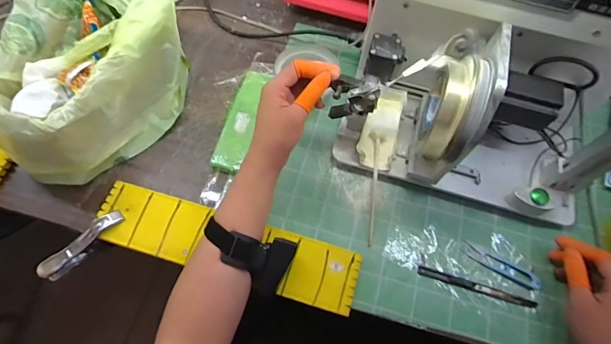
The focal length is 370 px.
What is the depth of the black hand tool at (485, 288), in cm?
48.5
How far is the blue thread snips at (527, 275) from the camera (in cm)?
49.9
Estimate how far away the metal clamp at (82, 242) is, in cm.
49.0
